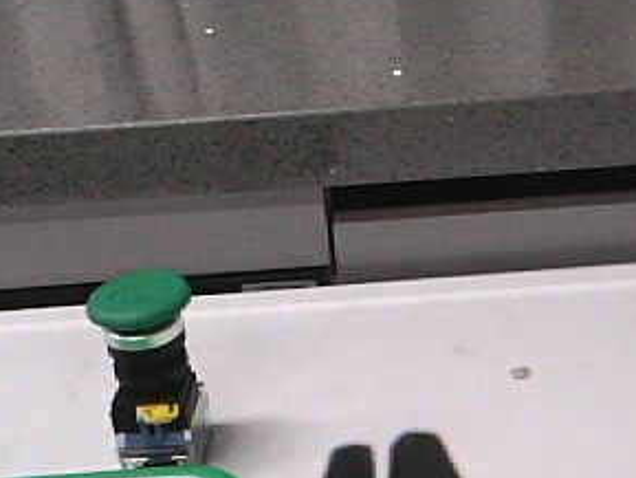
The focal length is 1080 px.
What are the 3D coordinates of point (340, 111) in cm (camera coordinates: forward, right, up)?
(51.4, 1.1, 6.1)

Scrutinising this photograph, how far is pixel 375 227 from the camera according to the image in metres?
0.556

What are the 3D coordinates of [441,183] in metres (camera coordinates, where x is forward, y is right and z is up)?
(0.552, 0.063, 0.028)

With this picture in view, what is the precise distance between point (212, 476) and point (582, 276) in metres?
0.240

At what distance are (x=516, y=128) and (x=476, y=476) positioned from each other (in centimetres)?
17.6

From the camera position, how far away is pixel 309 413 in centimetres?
46.4

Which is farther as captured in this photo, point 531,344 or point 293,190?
point 293,190

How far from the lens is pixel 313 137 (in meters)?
0.519

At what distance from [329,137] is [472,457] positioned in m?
0.172

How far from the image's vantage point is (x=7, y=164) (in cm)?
53.3

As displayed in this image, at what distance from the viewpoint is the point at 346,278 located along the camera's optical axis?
572mm

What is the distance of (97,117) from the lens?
0.537 meters

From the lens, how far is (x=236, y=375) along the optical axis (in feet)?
1.631

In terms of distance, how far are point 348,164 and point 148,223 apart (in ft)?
0.362

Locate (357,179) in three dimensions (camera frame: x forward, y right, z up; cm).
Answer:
(52.6, 1.9, 2.9)

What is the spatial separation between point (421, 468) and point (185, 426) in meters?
0.325

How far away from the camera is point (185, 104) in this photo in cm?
54.6

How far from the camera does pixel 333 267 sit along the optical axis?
1.871 feet

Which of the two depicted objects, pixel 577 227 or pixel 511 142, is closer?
pixel 511 142

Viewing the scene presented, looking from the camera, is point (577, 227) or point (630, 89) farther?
point (577, 227)

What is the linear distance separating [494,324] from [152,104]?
0.665 feet
